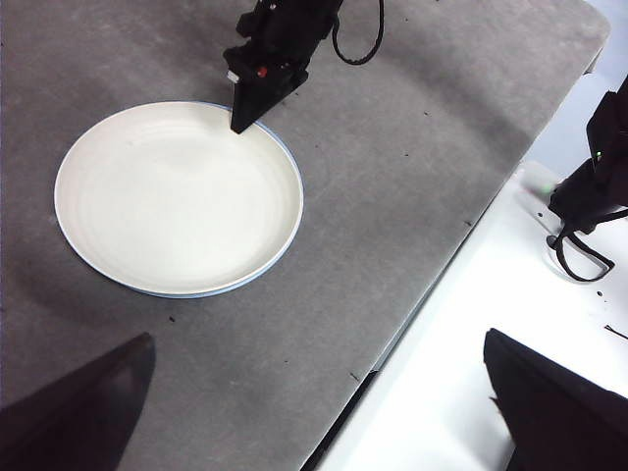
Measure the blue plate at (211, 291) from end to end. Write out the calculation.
Actual span: about 21.3 cm
Edge pixels: (54, 199), (302, 199)
Apparent span = 302 - 54 = 248 px
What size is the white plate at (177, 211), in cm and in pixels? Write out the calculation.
Actual span: about 21.3 cm
Edge pixels: (54, 199), (302, 199)
Apparent span = 302 - 54 = 248 px
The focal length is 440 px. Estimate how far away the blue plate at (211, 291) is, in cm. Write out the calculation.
Depth = focal length * actual span / apparent span = 440 * 21.3 / 248 = 37.8 cm
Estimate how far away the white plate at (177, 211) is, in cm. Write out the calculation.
Depth = focal length * actual span / apparent span = 440 * 21.3 / 248 = 37.8 cm
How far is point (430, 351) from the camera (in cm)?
40.1
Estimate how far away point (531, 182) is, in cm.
53.9
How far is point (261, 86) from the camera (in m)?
0.41
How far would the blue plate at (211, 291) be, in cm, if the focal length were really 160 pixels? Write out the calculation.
Depth = focal length * actual span / apparent span = 160 * 21.3 / 248 = 13.7 cm
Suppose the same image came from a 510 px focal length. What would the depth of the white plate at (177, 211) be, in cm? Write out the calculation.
Depth = focal length * actual span / apparent span = 510 * 21.3 / 248 = 43.8 cm
